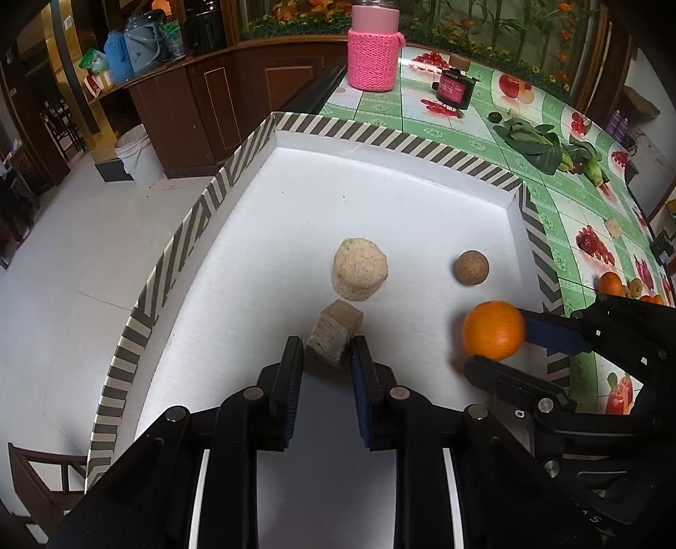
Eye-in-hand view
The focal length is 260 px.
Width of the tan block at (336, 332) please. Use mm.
17 mm
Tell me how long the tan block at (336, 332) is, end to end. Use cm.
2.7 cm
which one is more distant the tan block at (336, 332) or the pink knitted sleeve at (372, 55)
The pink knitted sleeve
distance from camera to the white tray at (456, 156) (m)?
0.174 m
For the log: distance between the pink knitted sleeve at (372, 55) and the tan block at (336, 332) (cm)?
37.4 cm
